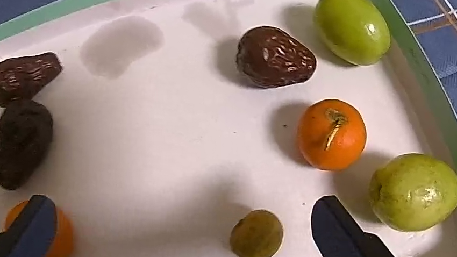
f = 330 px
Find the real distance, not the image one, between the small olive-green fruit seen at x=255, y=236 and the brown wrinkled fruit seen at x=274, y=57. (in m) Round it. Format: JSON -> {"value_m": 0.09}
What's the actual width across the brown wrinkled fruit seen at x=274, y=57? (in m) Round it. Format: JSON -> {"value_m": 0.04}
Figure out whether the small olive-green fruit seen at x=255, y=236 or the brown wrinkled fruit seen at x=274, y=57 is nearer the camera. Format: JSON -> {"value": "small olive-green fruit"}
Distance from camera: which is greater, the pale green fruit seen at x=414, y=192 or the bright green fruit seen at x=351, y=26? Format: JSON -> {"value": "bright green fruit"}
